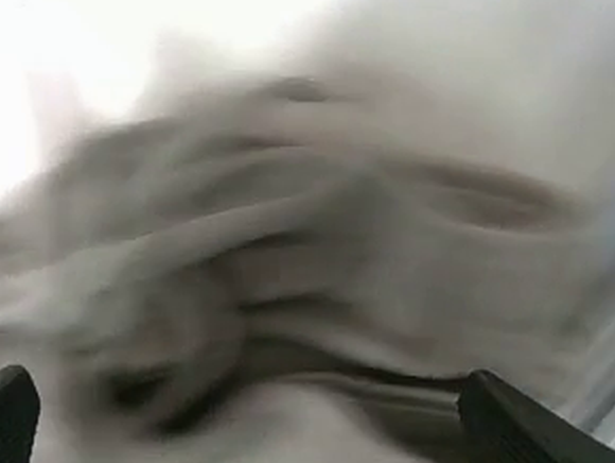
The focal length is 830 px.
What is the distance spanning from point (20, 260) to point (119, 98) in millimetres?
49

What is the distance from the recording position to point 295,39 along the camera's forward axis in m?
0.18

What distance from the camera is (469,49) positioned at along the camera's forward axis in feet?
0.60

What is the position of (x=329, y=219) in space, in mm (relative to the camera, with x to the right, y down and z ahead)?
(5, -3, 197)

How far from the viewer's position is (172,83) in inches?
7.45

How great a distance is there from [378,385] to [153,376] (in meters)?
0.06

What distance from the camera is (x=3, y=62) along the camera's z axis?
189mm

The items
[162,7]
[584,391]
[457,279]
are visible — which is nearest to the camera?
[162,7]

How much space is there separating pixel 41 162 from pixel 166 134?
3.2 centimetres

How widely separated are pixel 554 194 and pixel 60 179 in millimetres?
117

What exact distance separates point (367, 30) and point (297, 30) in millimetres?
15

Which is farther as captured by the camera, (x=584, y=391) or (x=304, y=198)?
(x=584, y=391)

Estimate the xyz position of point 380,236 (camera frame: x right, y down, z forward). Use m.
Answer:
(0.017, 0.001, 0.199)

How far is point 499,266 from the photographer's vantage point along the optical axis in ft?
0.67

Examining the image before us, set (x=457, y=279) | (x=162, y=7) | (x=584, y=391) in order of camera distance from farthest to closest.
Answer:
(x=584, y=391) → (x=457, y=279) → (x=162, y=7)

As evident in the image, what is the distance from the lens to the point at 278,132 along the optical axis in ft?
0.63

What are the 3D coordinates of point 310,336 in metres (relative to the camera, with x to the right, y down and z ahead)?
(0.001, 0.026, 0.206)

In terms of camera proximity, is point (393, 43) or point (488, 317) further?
point (488, 317)

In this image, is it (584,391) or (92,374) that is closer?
(92,374)

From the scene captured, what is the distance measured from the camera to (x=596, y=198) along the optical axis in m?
0.20

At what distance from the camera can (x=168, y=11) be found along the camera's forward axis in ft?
0.60

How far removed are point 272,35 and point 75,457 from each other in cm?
11.6

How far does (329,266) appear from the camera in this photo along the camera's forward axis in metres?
0.20
